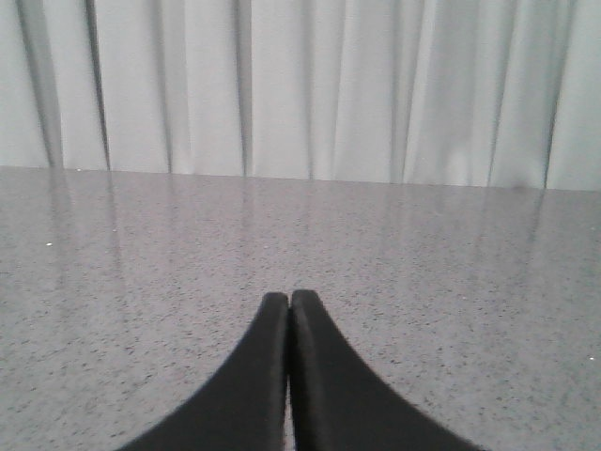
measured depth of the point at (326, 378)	78 millimetres.
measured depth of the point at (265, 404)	69 millimetres.
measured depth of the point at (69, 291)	408 millimetres.
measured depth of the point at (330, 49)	747 millimetres.
